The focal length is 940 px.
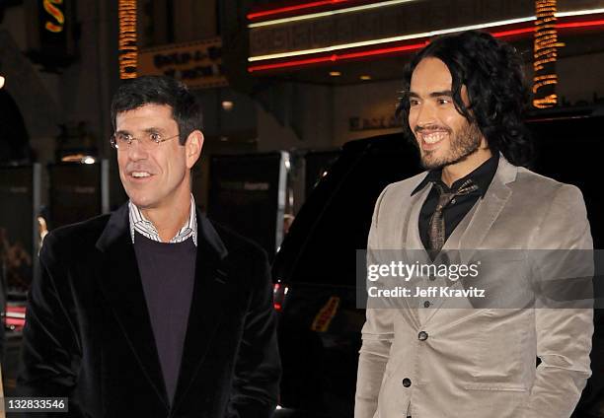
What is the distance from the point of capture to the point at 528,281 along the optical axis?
8.43 feet

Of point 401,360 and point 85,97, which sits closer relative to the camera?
point 401,360

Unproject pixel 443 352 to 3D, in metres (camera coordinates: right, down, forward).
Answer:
(0.40, 0.40, 2.65)

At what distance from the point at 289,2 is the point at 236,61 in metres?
2.91

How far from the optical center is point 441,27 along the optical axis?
15812 millimetres

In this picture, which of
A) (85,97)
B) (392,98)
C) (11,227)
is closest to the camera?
(11,227)

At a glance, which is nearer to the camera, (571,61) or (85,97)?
(571,61)

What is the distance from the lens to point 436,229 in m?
2.74

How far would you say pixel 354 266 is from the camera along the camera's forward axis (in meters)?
3.53

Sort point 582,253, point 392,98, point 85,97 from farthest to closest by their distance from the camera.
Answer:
1. point 85,97
2. point 392,98
3. point 582,253

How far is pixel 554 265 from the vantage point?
2.52 metres

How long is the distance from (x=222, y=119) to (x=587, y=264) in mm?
21040

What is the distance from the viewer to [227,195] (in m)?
9.44

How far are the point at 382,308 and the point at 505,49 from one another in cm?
85

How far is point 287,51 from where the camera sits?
18.1 metres

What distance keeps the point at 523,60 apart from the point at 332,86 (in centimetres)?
1833

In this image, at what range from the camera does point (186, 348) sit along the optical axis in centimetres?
248

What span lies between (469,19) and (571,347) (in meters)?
13.6

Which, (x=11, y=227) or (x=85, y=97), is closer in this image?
(x=11, y=227)

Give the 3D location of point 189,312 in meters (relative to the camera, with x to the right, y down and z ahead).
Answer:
(-0.30, 0.28, 2.53)

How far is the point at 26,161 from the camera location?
88.5 ft

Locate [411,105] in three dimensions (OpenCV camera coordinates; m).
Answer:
(0.32, -0.30, 2.75)

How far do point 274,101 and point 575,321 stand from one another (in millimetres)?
19039
